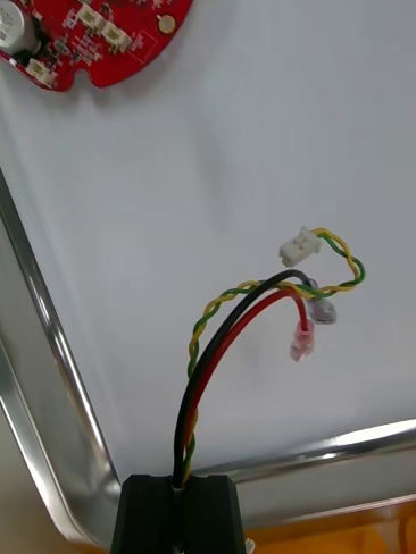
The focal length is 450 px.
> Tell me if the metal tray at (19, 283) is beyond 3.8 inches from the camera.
Yep
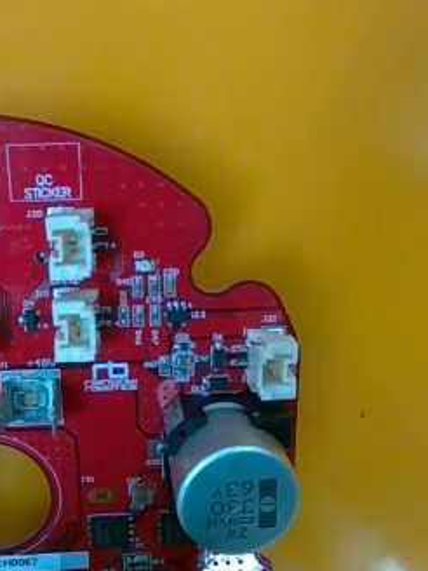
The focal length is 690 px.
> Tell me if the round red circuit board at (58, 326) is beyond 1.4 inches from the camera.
Yep
